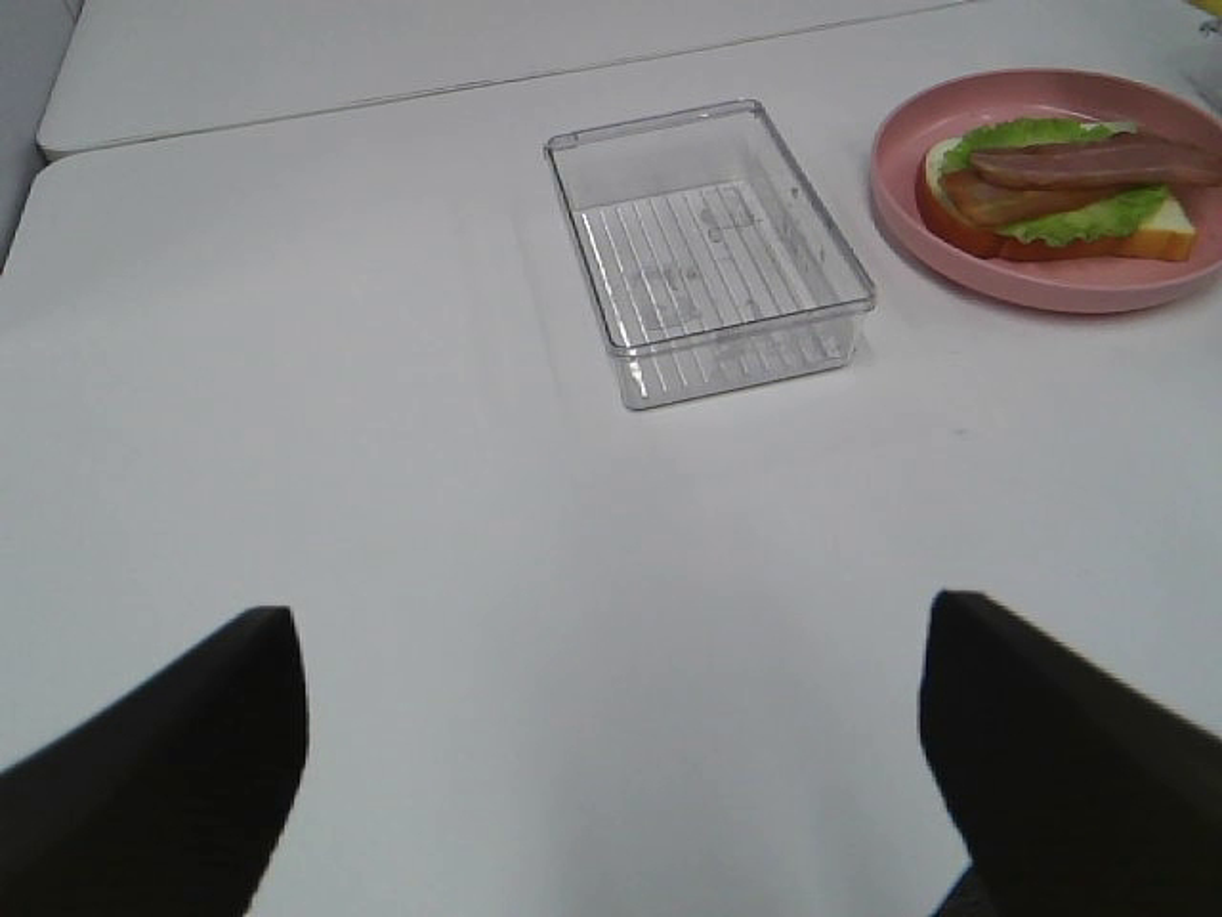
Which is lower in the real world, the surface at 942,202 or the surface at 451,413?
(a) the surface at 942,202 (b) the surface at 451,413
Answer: b
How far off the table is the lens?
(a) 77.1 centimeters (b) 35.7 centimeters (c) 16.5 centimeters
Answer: b
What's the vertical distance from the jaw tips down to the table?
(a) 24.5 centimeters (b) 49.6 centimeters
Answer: a
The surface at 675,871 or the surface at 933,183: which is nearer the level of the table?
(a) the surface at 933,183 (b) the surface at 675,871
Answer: b
